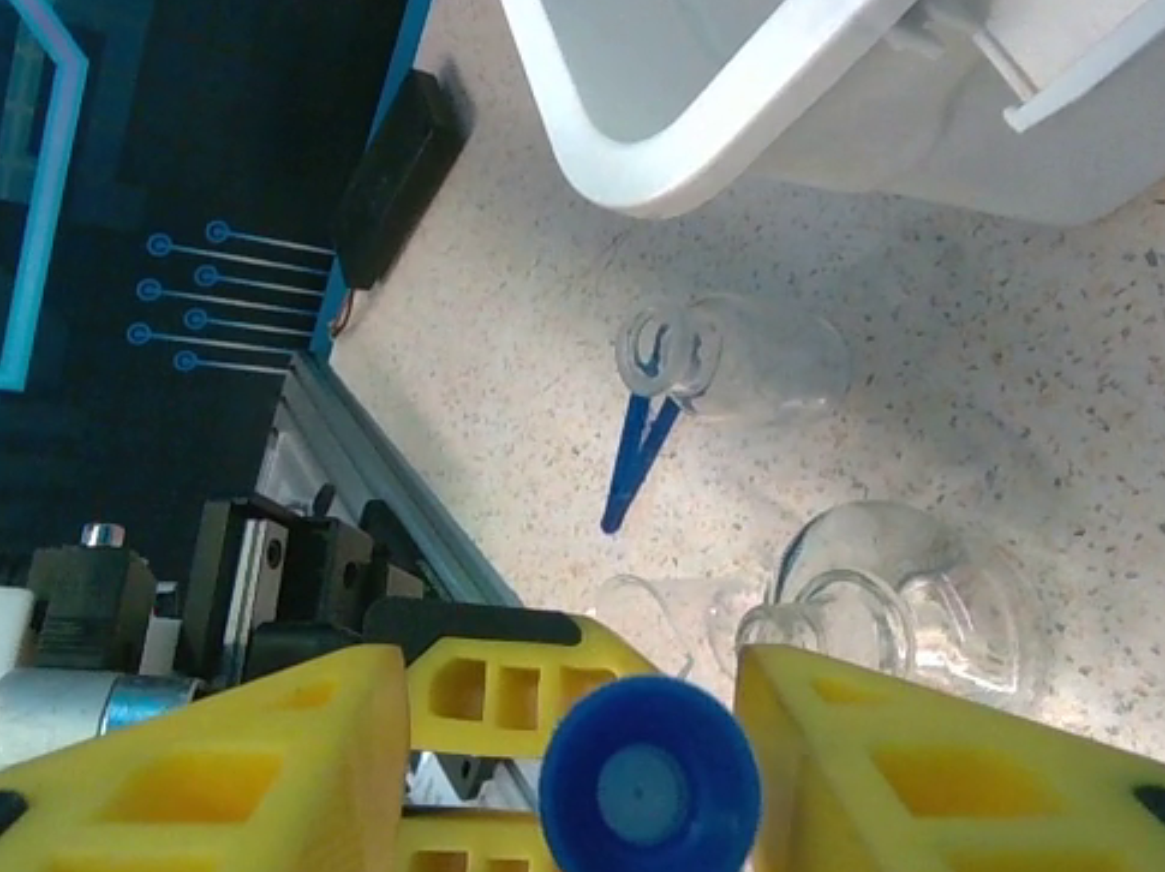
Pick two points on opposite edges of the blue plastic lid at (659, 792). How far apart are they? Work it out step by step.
True size ≈ 1.6 cm
Edges: (541, 792), (760, 792)
Size in pixels = 760 - 541 = 219 px
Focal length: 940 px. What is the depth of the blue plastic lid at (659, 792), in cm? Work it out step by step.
Depth = focal length × true size / size in pixels = 940 × 1.6 / 219 = 6.9 cm
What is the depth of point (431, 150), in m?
0.59
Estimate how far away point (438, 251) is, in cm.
60.7
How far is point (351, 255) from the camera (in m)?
0.66
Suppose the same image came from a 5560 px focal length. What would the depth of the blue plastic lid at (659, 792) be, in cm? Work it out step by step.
Depth = focal length × true size / size in pixels = 5560 × 1.6 / 219 = 40.6 cm
